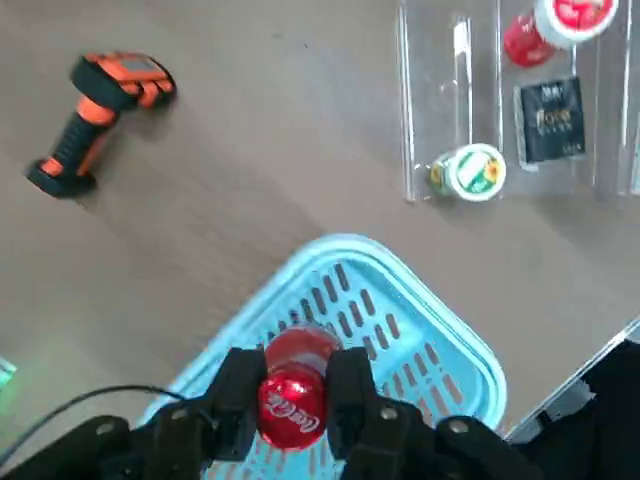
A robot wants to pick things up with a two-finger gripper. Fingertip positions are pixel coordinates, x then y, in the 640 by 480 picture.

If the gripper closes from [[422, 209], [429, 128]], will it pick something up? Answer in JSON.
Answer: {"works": false, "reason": "slips"}

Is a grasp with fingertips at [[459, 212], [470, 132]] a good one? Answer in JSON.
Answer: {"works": true}

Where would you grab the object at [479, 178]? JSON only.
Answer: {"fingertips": [[465, 136], [468, 209]]}

